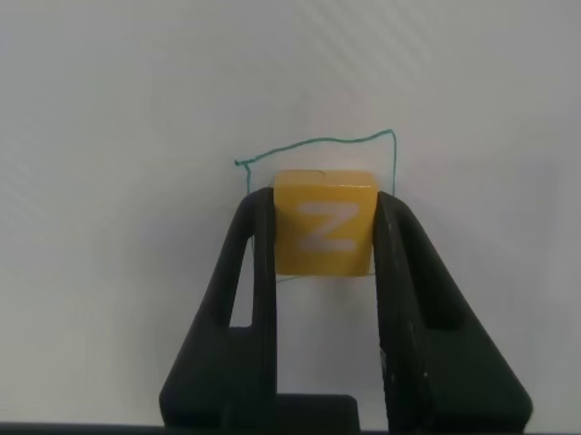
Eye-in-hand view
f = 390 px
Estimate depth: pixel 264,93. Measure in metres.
0.116

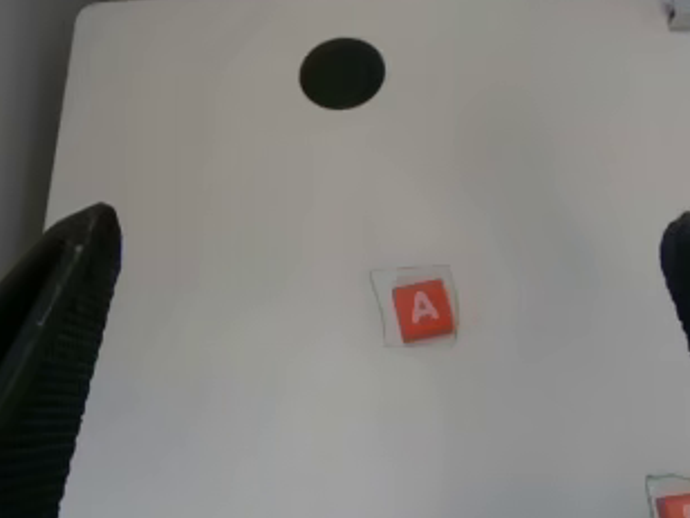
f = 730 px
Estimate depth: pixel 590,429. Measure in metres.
0.394

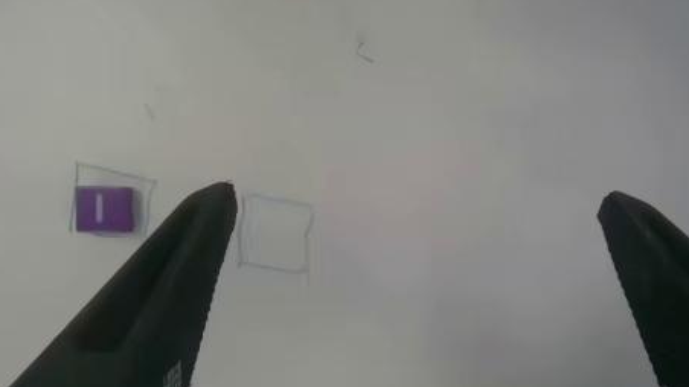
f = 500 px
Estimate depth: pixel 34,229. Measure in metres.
0.341

